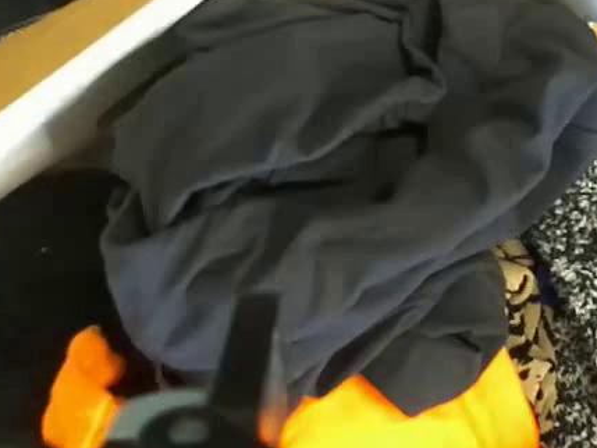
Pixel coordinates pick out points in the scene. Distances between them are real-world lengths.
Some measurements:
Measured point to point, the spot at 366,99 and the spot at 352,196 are 0.034 meters apart.
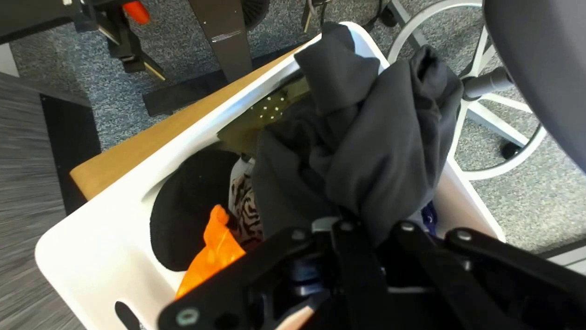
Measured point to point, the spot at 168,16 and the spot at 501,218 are 1.376 meters apart.
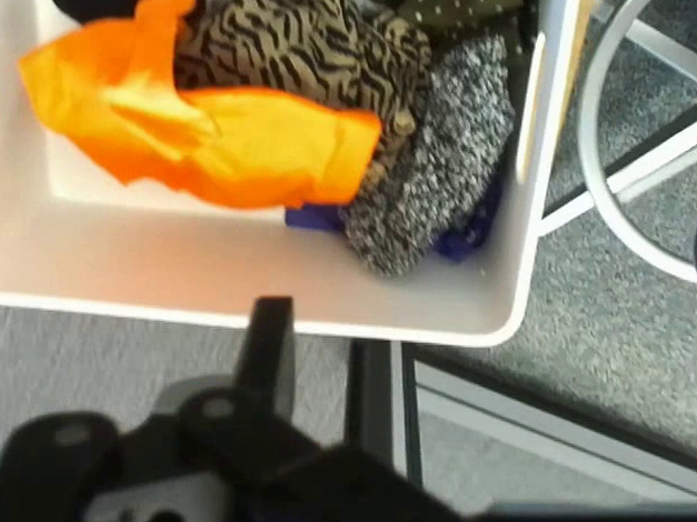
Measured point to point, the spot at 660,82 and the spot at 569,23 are 0.943 meters apart.
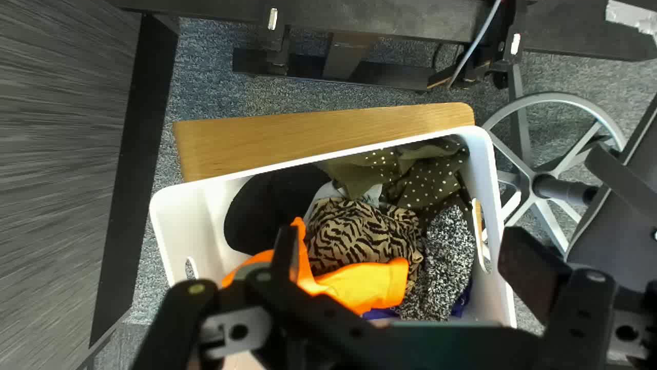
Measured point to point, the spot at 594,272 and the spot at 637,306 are 0.013 meters apart.
